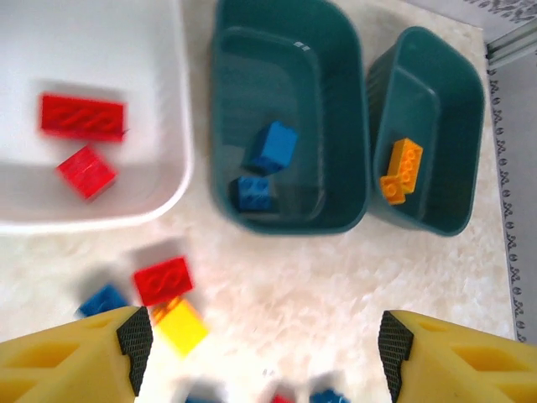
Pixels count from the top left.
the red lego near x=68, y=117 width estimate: 0.03m
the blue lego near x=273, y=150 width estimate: 0.04m
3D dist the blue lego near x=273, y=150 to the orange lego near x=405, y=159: 0.20m
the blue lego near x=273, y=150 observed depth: 0.33m
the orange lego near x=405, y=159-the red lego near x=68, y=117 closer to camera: the red lego
